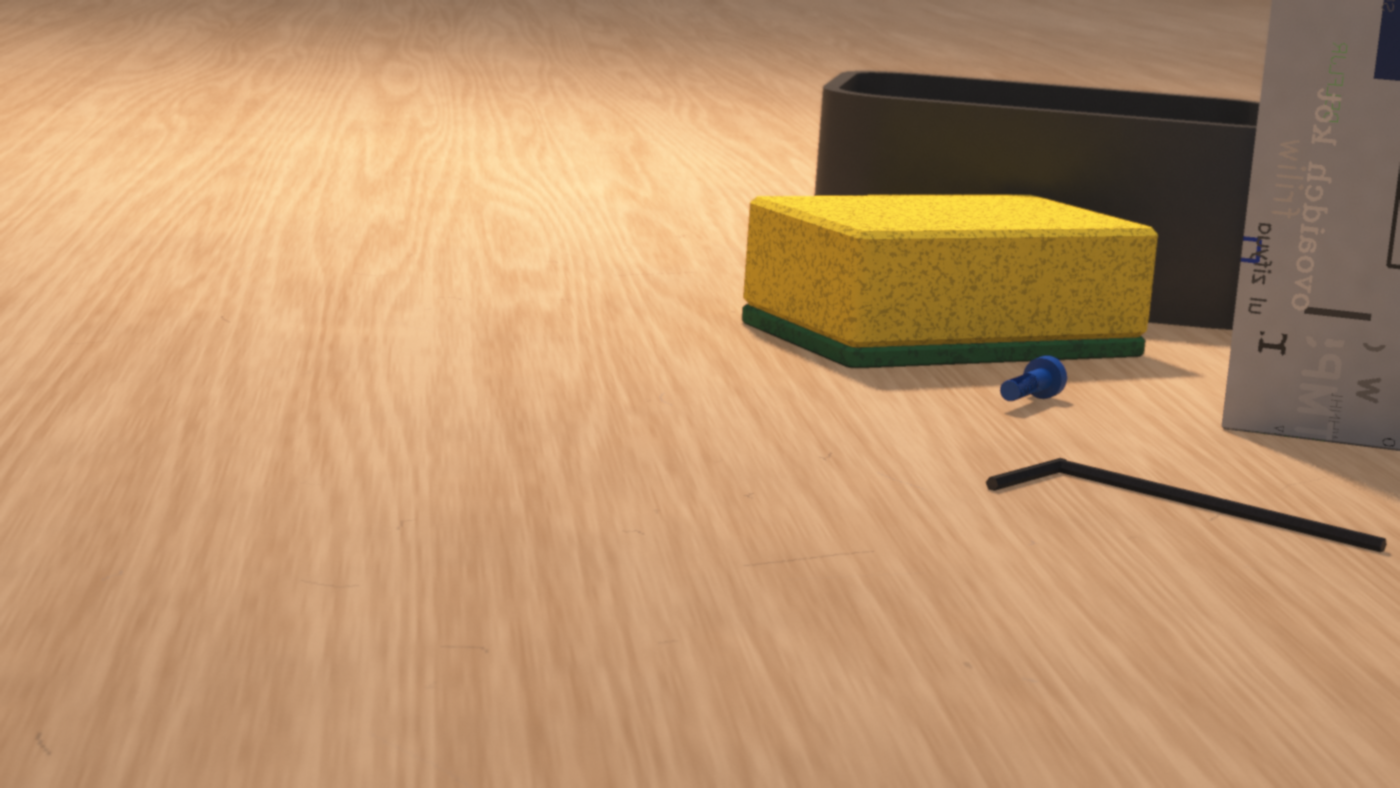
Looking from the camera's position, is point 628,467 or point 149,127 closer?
point 628,467

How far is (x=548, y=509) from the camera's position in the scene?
1.643ft

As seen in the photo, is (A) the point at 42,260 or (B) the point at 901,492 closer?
(B) the point at 901,492

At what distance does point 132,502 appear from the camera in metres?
0.485

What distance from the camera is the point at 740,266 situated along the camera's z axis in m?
0.825

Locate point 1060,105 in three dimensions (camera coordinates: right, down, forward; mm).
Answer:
(133, -106, 865)

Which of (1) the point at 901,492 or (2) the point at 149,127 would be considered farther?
(2) the point at 149,127

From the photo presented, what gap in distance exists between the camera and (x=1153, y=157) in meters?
0.758

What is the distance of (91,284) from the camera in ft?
2.338

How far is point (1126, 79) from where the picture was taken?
179.3cm

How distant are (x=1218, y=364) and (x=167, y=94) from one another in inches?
27.80

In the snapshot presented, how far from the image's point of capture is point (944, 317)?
674mm

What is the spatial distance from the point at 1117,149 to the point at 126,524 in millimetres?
397

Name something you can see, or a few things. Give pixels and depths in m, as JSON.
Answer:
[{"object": "hex key", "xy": [1188, 500], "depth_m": 0.540}]

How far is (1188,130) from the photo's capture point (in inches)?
29.72

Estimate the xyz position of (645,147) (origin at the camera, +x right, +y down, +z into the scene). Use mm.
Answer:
(-27, -121, 1153)

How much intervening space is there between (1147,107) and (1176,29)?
173.8 cm

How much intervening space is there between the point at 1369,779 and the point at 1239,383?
0.251 meters
